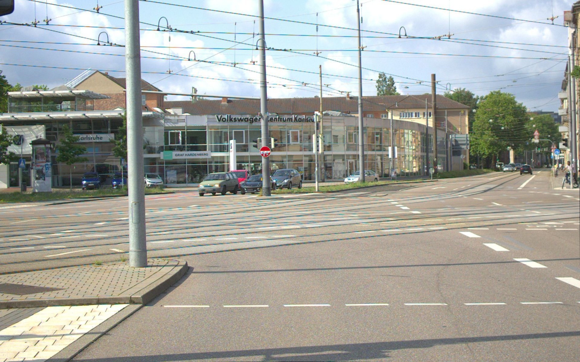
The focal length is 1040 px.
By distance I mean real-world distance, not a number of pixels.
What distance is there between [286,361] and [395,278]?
6887 millimetres

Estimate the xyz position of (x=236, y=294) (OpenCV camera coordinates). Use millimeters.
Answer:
(-657, 1474, 13088)

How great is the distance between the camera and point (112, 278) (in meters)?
13.7

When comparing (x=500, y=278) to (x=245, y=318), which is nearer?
(x=245, y=318)

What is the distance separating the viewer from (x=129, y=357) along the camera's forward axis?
860 cm

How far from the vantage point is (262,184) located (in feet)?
206

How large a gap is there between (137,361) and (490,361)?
2904 millimetres

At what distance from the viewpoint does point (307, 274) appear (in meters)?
15.5

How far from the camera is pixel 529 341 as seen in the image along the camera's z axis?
31.6ft

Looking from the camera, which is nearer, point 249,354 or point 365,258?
point 249,354

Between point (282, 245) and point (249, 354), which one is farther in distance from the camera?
point (282, 245)

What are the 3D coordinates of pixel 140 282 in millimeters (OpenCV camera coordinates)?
(-1897, 1343, 13248)

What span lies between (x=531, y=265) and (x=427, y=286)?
11.6 feet

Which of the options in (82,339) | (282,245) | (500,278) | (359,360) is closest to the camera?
(359,360)

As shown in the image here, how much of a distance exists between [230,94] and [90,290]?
149 feet

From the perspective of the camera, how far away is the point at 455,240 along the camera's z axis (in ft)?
70.9

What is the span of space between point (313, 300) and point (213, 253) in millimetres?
6762

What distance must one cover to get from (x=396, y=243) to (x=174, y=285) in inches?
335

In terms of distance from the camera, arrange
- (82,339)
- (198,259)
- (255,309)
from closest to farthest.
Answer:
(82,339) → (255,309) → (198,259)

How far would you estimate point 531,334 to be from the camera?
32.8 feet

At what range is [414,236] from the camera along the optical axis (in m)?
22.5

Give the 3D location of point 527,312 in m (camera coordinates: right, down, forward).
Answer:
(2.69, 1.51, 11.60)

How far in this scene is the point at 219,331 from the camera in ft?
32.8
